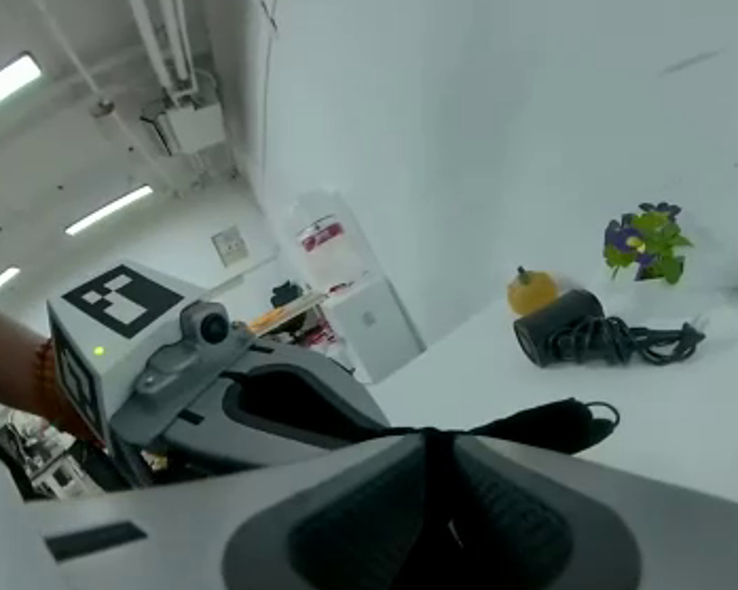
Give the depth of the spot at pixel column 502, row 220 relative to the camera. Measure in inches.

about 25.5 in

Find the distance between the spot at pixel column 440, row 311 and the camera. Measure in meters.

about 1.165 m

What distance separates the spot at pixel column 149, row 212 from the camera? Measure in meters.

about 5.156 m

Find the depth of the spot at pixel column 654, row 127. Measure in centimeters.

about 28.3 cm

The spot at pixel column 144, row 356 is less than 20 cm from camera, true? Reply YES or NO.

YES

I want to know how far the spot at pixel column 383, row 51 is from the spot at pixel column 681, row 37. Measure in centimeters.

about 71.1 cm

